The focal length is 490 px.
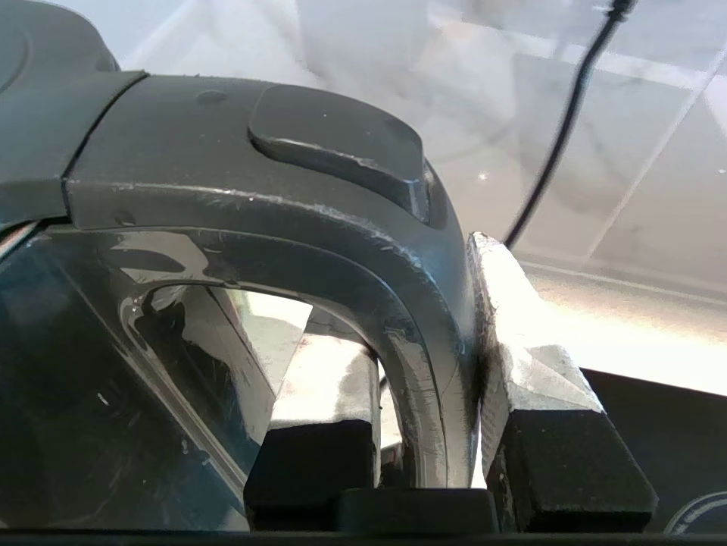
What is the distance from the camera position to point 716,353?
0.434 m

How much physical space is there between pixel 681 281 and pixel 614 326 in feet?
0.220

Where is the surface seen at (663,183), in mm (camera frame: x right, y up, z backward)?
(221, 66, -354)

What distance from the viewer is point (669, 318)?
43.3 centimetres

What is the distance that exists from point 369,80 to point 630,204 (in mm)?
219

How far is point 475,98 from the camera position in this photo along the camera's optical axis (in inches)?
13.08

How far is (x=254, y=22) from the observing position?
319 millimetres

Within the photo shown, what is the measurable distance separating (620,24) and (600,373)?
0.878 feet

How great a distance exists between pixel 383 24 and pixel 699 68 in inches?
7.83

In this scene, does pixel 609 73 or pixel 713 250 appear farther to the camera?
pixel 713 250

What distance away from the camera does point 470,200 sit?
1.275 feet

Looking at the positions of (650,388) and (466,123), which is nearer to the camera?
(466,123)

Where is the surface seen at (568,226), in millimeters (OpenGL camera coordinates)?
(165, 38, -392)

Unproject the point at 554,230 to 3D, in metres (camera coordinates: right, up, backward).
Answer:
(0.156, 0.035, -0.398)

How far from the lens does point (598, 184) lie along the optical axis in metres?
0.363

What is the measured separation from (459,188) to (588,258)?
131 millimetres

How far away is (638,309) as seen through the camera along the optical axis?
43.3 centimetres

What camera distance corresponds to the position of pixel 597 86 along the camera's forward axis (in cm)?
31.5

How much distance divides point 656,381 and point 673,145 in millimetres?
200

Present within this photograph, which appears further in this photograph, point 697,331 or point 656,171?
point 697,331

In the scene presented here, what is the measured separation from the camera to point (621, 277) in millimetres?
421
